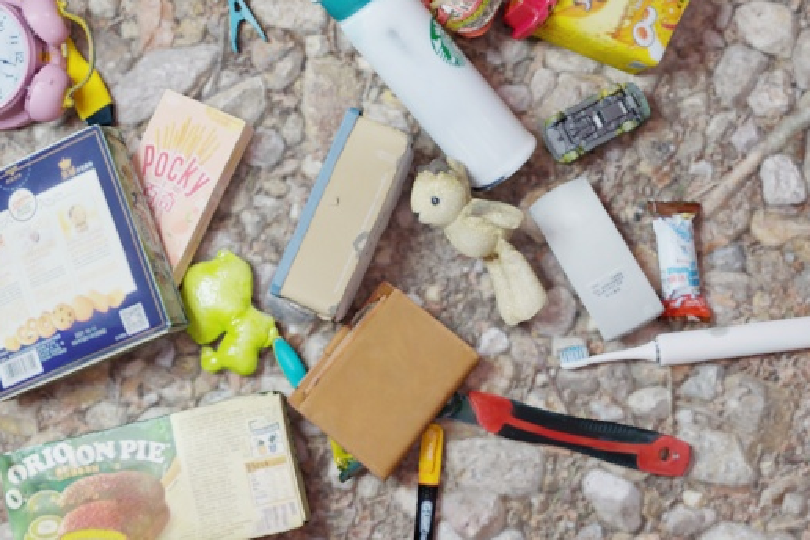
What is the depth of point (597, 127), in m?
1.19
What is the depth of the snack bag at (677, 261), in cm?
119.6
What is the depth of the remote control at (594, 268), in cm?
119.4
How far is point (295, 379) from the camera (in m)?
1.19
